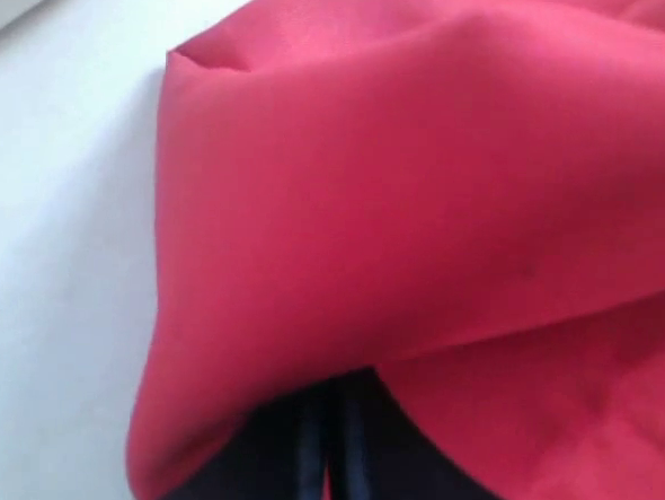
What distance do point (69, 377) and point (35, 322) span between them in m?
0.016

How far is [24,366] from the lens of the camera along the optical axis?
0.137 m

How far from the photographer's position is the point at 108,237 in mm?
143

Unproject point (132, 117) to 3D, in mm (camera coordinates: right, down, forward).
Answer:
(-54, -35, 148)

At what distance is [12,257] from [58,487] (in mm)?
57

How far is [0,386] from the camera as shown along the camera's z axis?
0.136 metres

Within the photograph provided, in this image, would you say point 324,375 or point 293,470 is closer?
point 293,470

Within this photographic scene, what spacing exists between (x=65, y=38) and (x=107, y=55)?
1.2 cm

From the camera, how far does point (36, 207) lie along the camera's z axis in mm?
143

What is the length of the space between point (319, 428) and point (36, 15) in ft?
0.450

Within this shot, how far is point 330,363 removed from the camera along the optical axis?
102 mm

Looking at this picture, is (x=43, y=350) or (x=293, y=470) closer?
(x=293, y=470)

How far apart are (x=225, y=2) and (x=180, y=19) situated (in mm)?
13

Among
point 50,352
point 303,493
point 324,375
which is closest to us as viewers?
point 303,493

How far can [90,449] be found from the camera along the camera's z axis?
13.5 centimetres

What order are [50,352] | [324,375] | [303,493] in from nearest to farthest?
[303,493] < [324,375] < [50,352]

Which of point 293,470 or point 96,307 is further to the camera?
point 96,307

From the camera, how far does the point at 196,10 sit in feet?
0.502

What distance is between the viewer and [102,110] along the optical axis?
0.484 feet

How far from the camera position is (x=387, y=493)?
0.065 meters

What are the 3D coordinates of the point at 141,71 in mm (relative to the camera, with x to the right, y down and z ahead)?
(-52, -48, 150)

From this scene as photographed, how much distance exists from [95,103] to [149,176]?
0.025 metres

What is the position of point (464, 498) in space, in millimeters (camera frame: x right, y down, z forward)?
(15, 28, 65)
